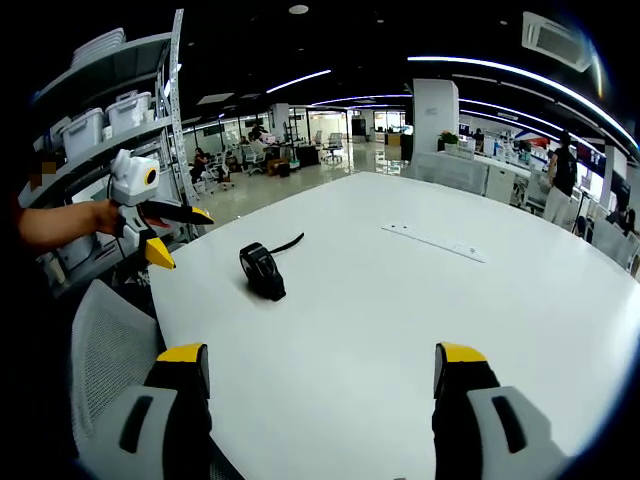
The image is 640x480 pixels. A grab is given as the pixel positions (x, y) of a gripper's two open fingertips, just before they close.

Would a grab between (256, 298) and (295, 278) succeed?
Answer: No

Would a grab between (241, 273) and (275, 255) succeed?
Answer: Yes

